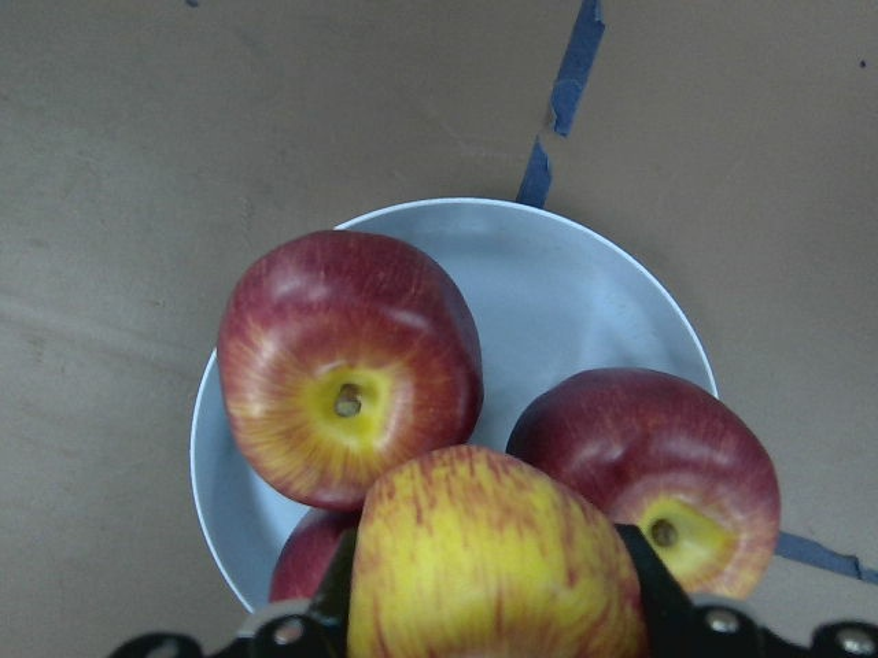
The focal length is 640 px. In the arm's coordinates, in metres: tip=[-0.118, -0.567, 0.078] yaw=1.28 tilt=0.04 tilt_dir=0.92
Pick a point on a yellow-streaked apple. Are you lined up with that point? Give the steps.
Yellow-streaked apple: at (494, 562)
Going straight down, the gripper lands at: (467, 461)
Offset right in the picture: about -0.005 m, after correcting for the viewing angle (in raw pixels, the point is right of the landing spot)
Offset up in the picture: about 0.026 m, after correcting for the viewing angle (in raw pixels, the point is below the landing spot)
Picture right, in the arm's axes = (cos(yaw), sin(yaw)) = (cos(1.28), sin(1.28)) = (0.287, 0.958)
Picture up, in the arm's axes = (-sin(yaw), cos(yaw)) = (-0.958, 0.287)
Move = offset right * picture right + offset up * picture up = -0.005 * (0.287, 0.958) + 0.026 * (-0.958, 0.287) = (-0.026, 0.003) m
Goal = tip + move = (-0.118, -0.567) + (-0.026, 0.003) = (-0.144, -0.564) m
Length of the move = sqrt((-0.026)^2 + 0.003^2) = 0.026 m
Lined up (within 0.02 m)? 0.026 >= 0.02, so no
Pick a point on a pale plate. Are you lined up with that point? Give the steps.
Pale plate: at (605, 294)
Going straight down, the gripper lands at: (467, 461)
Offset right in the picture: about 0.046 m
Offset up in the picture: about 0.063 m
Picture right, in the arm's axes = (cos(yaw), sin(yaw)) = (cos(1.28), sin(1.28)) = (0.287, 0.958)
Picture up, in the arm's axes = (-sin(yaw), cos(yaw)) = (-0.958, 0.287)
Move = offset right * picture right + offset up * picture up = 0.046 * (0.287, 0.958) + 0.063 * (-0.958, 0.287) = (-0.047, 0.062) m
Goal = tip + move = (-0.118, -0.567) + (-0.047, 0.062) = (-0.165, -0.505) m
Length of the move = sqrt((-0.047)^2 + 0.062^2) = 0.078 m
Lined up (within 0.02 m)? 0.078 >= 0.02, so no
